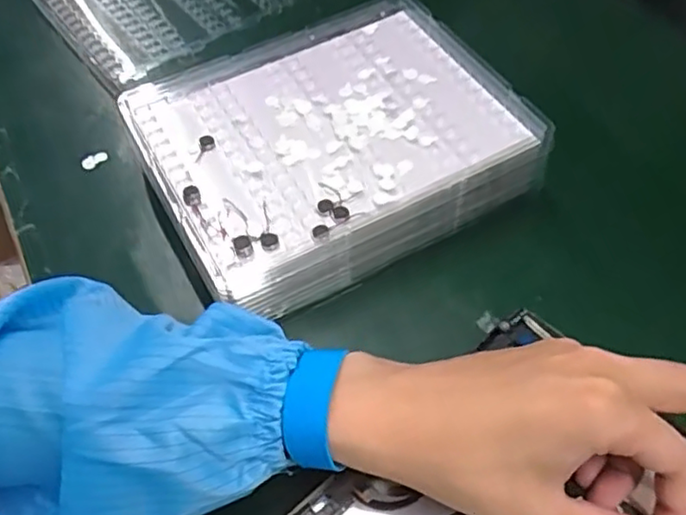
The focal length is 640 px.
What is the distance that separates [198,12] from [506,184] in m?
0.315

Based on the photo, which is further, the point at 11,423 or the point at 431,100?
the point at 431,100

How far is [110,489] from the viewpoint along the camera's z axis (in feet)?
0.817

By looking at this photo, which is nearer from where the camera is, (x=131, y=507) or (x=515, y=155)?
(x=131, y=507)

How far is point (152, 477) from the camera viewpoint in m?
0.248

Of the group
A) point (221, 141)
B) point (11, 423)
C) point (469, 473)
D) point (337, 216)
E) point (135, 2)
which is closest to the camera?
point (469, 473)

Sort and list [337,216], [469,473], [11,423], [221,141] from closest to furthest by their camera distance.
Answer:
[469,473], [11,423], [337,216], [221,141]

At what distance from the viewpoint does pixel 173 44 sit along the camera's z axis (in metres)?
0.527

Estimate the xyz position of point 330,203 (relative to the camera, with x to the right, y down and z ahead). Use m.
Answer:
(-0.007, -0.029, 0.363)

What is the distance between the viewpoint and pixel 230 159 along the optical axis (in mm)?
390

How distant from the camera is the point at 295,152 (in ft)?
1.281

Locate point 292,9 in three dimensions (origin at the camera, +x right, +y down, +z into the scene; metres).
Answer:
(-0.041, -0.203, 0.551)

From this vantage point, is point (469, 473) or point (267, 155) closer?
point (469, 473)

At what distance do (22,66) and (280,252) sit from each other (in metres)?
0.322

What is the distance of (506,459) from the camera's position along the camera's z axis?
0.239 metres

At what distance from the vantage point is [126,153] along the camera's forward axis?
0.460 m

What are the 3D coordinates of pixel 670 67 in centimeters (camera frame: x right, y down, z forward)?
(36.6, -21.0, 73.5)

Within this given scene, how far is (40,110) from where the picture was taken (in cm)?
50.0

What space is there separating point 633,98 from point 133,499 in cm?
72.2

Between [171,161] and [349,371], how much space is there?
193 millimetres

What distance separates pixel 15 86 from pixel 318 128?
0.922 feet

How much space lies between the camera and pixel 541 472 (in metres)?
0.238

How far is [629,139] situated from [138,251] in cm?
61.5
